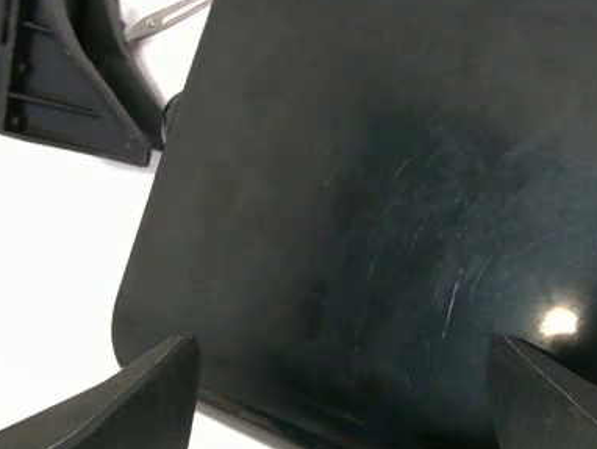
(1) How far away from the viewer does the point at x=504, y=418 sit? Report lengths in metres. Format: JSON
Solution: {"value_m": 0.131}
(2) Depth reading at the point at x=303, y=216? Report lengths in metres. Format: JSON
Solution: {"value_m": 0.175}
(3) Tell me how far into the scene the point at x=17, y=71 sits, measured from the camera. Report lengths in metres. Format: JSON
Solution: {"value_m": 0.356}
